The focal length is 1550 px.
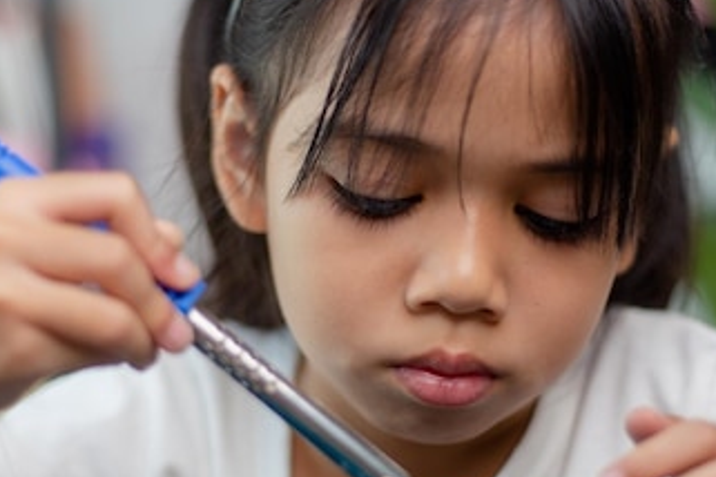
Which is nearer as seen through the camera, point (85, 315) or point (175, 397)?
point (85, 315)

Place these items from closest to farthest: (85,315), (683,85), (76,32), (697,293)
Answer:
(85,315) < (683,85) < (697,293) < (76,32)

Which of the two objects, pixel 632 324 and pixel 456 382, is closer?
pixel 456 382

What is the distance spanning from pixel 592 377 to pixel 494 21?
32cm

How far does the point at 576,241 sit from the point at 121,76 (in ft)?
4.98

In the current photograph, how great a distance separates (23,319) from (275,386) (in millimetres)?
116

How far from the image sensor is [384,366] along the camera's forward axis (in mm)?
767

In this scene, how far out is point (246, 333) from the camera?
3.35 ft

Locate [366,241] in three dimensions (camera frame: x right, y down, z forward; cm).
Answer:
(0, 0, 76)

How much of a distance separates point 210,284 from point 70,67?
3.89 feet

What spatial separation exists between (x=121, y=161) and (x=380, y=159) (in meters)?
1.44

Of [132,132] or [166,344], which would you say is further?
[132,132]

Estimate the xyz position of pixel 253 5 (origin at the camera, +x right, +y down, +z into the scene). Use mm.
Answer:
(-60, -133, 891)

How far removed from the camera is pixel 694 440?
0.62 metres

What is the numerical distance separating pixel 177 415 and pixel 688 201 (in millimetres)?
376

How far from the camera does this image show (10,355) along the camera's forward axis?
580 millimetres

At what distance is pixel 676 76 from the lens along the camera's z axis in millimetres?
857

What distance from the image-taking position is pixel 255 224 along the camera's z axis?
91 cm

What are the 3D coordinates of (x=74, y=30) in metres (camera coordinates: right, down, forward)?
(-0.39, -0.29, 2.14)

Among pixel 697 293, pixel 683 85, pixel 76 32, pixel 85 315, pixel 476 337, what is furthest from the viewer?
pixel 76 32

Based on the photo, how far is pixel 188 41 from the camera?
1026 millimetres

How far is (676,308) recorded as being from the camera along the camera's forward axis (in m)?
1.14

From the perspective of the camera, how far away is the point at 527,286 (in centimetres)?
75
